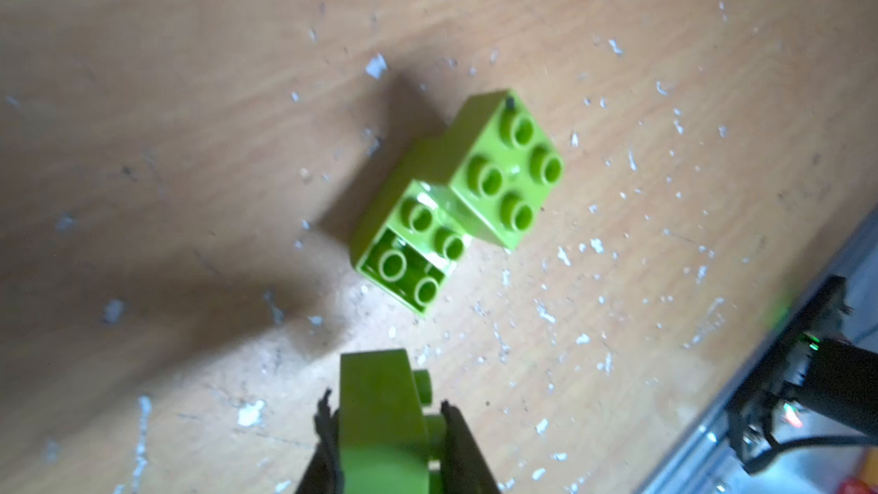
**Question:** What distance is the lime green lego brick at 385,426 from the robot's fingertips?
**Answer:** 21 millimetres.

